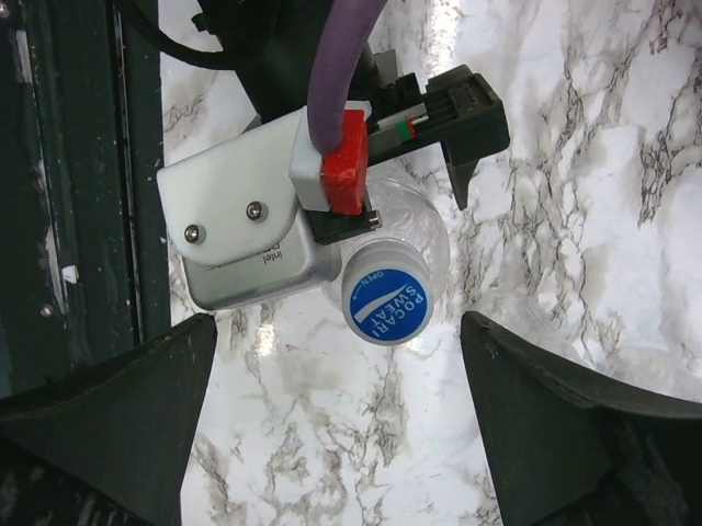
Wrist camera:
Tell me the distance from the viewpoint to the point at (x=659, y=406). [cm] 6.7
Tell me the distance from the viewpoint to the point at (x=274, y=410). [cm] 40.5
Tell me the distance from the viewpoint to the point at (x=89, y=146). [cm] 34.1
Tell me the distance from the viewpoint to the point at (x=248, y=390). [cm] 40.0
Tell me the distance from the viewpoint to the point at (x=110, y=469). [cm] 8.5
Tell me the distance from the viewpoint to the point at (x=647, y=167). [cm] 31.8
